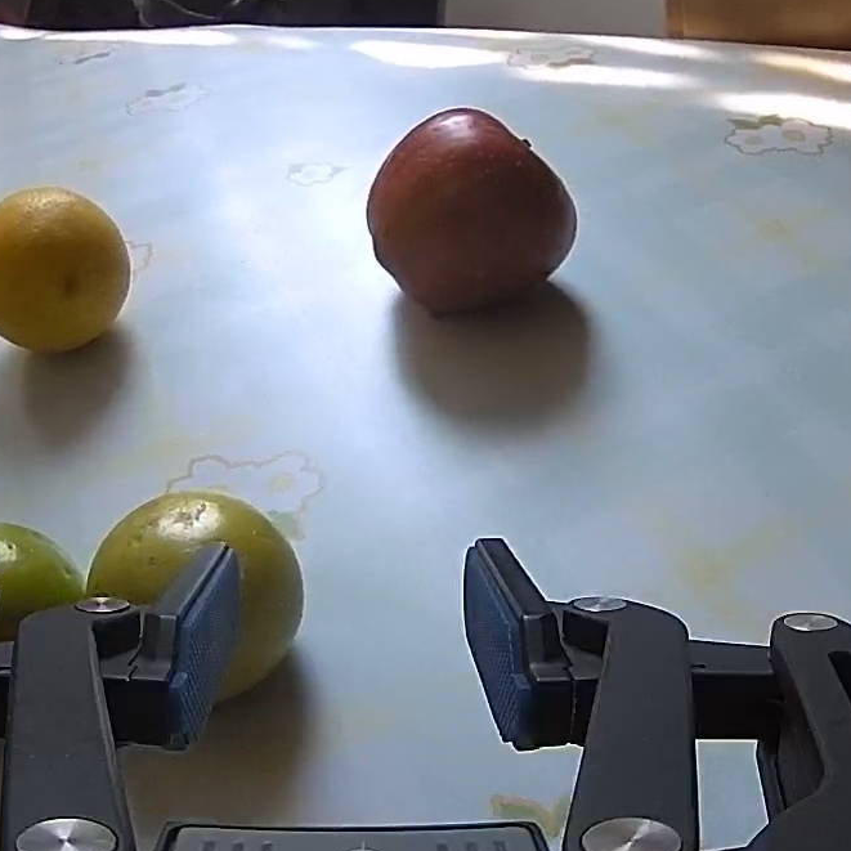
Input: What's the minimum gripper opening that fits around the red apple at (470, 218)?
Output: 2.2 inches
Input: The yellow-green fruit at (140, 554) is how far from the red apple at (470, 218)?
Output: 5.3 inches
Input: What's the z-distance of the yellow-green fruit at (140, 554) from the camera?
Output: 7.4 inches
